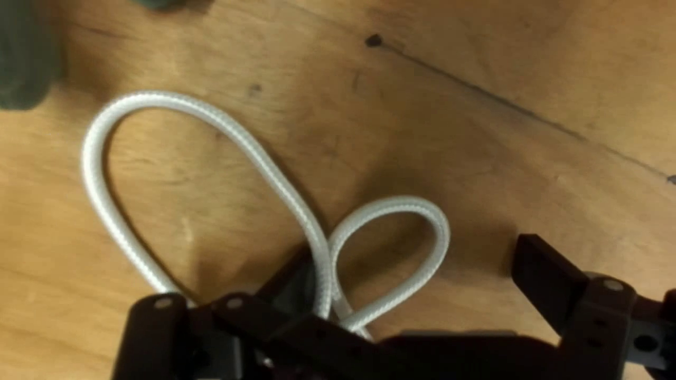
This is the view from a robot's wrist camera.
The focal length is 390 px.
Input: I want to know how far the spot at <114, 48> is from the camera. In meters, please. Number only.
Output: 0.133
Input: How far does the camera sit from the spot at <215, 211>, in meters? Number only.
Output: 0.144
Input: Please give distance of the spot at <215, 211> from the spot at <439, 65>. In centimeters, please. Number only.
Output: 10.2
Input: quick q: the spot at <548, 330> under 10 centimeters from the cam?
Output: No.
